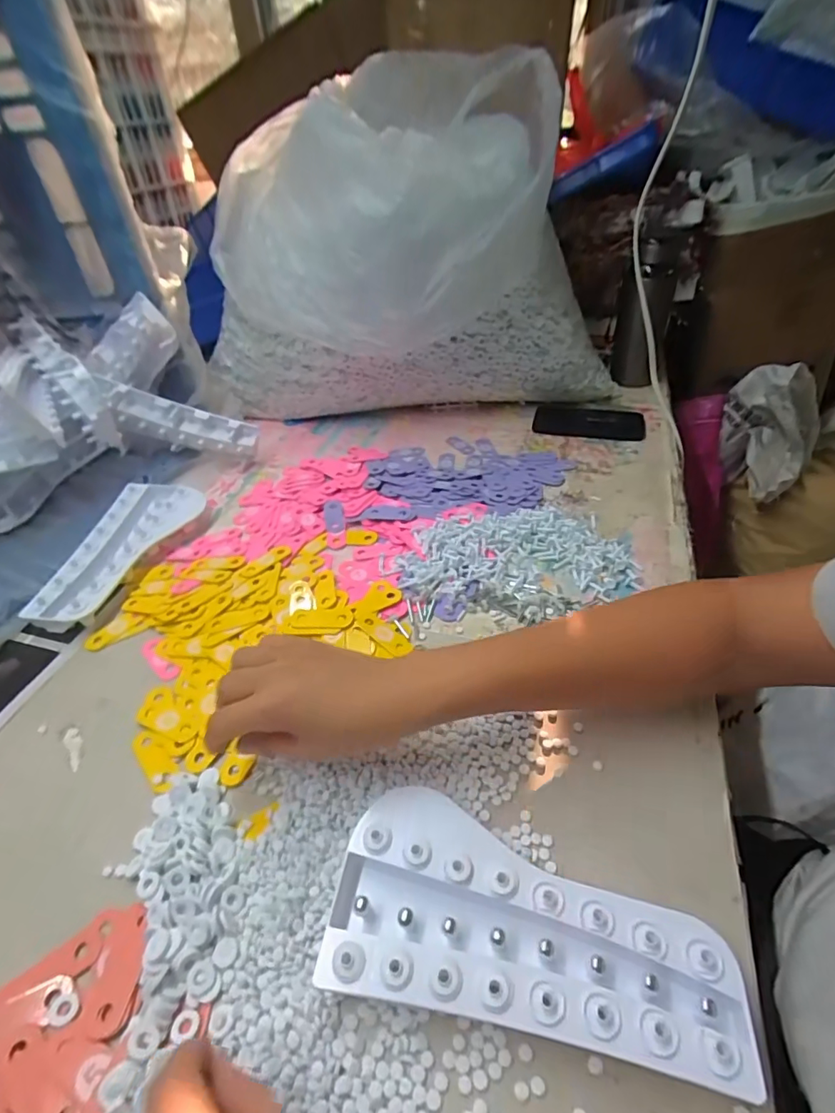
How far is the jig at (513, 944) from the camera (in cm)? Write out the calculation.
Edges: (323, 932), (759, 1048)
Real size ≈ 27.4 cm
Size in pixels = √((759 − 323)² + (1048 − 932)²) = 451 px
Focal length ≈ 510 px
Distance from the camera = focal length × real size / size in pixels = 510 × 27.4 / 451 = 31.0 cm
